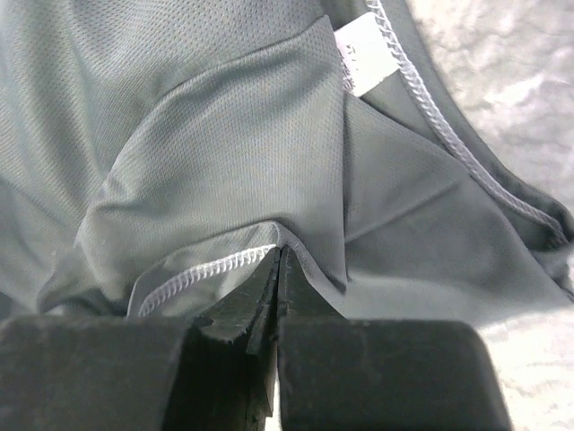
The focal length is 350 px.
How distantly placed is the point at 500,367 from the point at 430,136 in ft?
0.423

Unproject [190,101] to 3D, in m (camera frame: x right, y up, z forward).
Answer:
(-0.035, 0.038, 0.119)

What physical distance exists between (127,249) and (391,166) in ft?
0.381

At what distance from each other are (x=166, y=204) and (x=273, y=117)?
0.058 meters

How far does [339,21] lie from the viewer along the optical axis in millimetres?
116

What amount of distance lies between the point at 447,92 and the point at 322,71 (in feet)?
0.149

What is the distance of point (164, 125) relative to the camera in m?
0.123

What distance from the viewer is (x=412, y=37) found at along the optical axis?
0.115 m

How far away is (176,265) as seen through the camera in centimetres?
15.8

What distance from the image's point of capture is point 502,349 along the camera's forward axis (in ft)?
0.564

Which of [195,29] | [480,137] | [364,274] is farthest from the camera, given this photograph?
[364,274]

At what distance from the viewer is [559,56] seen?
11.3 centimetres

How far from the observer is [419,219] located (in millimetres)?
139

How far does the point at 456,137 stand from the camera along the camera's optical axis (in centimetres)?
12.9

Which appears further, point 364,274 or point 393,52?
point 364,274

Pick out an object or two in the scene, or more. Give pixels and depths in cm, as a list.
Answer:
- small white neck label [363, 59]: 12.0 cm

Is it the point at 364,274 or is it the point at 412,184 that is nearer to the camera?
the point at 412,184

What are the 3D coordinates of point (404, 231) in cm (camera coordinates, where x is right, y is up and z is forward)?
(4.4, -0.7, 14.3)
